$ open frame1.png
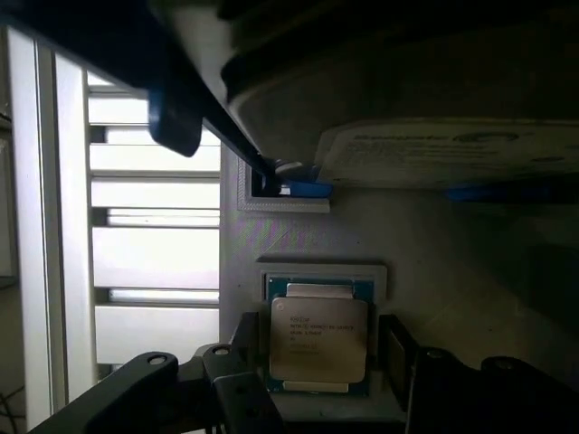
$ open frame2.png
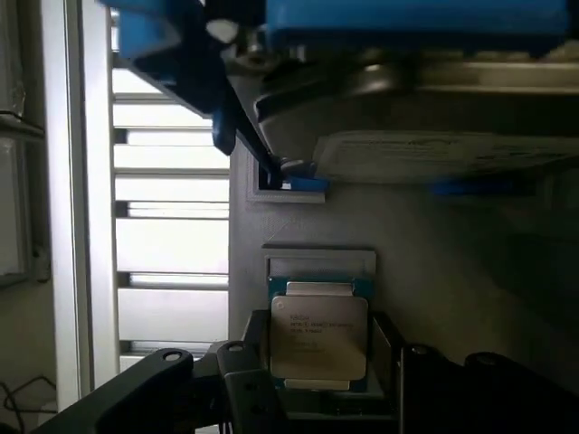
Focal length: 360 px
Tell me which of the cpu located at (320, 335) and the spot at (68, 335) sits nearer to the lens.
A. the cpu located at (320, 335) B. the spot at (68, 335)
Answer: A
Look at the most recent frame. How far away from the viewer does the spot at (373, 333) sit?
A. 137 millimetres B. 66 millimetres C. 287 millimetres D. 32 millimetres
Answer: A
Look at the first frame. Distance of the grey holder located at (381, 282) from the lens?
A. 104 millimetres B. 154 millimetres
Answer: B
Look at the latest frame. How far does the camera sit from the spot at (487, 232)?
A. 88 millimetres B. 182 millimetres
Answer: B
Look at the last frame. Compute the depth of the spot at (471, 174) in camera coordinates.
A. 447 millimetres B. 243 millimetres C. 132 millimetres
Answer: C
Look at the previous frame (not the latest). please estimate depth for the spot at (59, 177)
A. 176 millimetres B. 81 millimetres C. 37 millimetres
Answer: A
